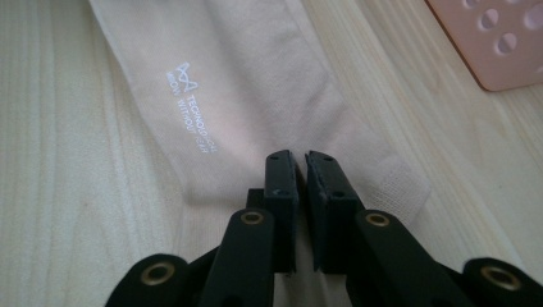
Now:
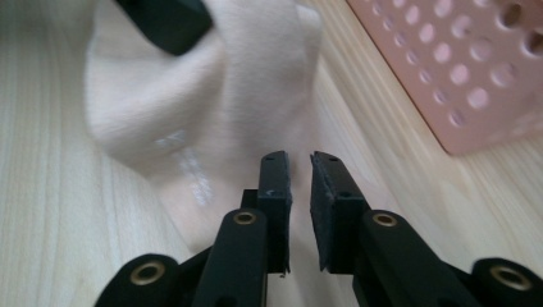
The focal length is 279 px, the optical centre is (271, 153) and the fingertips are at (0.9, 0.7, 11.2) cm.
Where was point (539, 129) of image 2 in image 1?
out of view
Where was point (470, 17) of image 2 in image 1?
out of view
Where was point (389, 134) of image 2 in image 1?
[421, 68]
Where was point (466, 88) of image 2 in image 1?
[523, 8]
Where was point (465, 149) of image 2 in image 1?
[503, 87]
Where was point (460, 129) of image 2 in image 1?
[505, 60]
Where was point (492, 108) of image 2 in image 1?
out of view
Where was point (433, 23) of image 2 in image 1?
out of view
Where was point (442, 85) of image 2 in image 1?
[490, 9]
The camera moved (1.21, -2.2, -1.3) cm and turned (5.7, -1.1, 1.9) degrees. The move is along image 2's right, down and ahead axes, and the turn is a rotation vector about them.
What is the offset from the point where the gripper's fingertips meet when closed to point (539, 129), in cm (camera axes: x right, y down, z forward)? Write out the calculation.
Same point in image 1: out of view, so can't triangulate
Depth by eye ≈ 15.2 cm
Right of the camera = (x - centre x) × depth / focal length = (539 - 271) × 15.2 / 279 = 14.6 cm
Down from the camera = (y - centre y) × depth / focal length = (129 - 153) × 15.2 / 279 = -1.3 cm
From the fingertips = (right, down, depth) - fingertips = (14.6, -1.3, 15.2) - (0.9, 0.7, 11.2) = (13.7, -2.0, 4.0) cm
Between the fingers? no
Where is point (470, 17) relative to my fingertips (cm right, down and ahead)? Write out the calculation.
Same point in image 1: out of view, so can't triangulate
Depth by eye ≈ 12.1 cm
Right of the camera = (x - centre x) × depth / focal length = (470 - 271) × 12.1 / 279 = 8.6 cm
Down from the camera = (y - centre y) × depth / focal length = (17 - 153) × 12.1 / 279 = -5.9 cm
From the fingertips = (right, down, depth) - fingertips = (8.6, -5.9, 12.1) - (0.9, 0.7, 11.2) = (7.7, -6.6, 0.9) cm
Between the fingers? no
